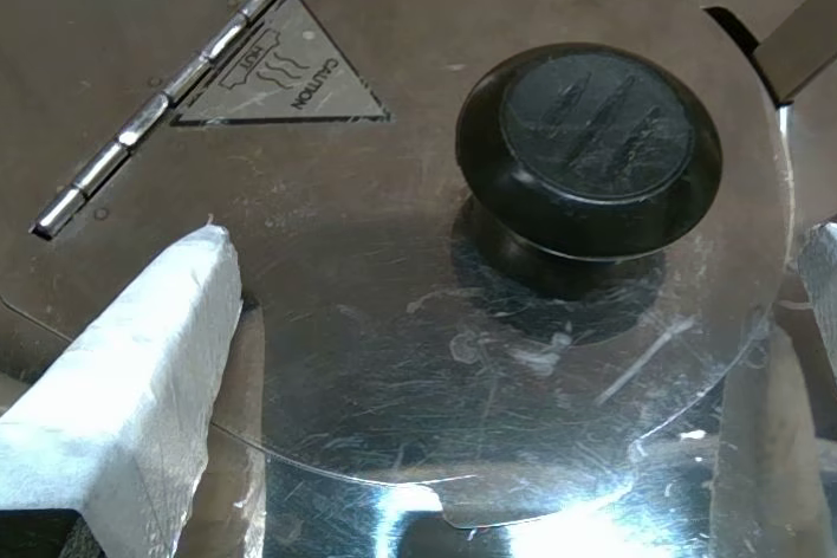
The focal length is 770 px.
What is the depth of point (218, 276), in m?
0.12
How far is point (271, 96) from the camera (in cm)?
15.6
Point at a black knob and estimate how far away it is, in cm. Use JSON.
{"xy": [588, 155], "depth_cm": 12.1}
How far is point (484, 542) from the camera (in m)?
0.12
